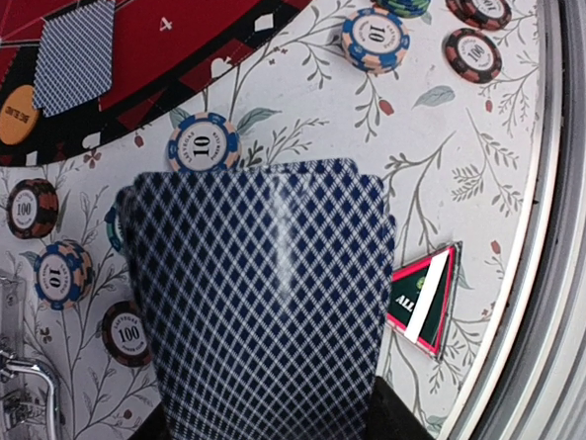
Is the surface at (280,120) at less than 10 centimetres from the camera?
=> no
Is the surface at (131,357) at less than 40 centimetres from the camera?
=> yes
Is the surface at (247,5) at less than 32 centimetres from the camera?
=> yes
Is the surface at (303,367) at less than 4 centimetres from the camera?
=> no
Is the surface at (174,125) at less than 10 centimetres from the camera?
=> no
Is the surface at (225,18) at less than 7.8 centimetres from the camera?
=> no
